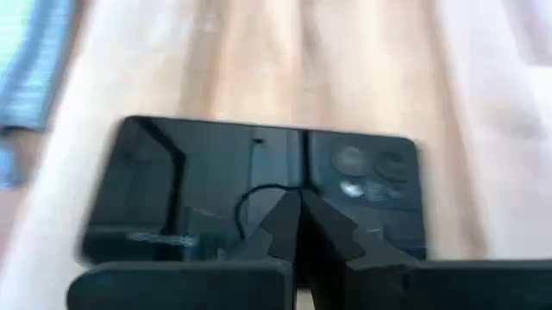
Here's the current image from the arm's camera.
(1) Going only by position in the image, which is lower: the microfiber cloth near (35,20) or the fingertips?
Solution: the fingertips
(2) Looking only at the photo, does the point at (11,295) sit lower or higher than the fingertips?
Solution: lower
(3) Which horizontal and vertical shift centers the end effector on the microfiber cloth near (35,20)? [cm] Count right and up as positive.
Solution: [-14.6, 7.2]
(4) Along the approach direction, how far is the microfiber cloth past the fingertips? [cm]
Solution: 7.9
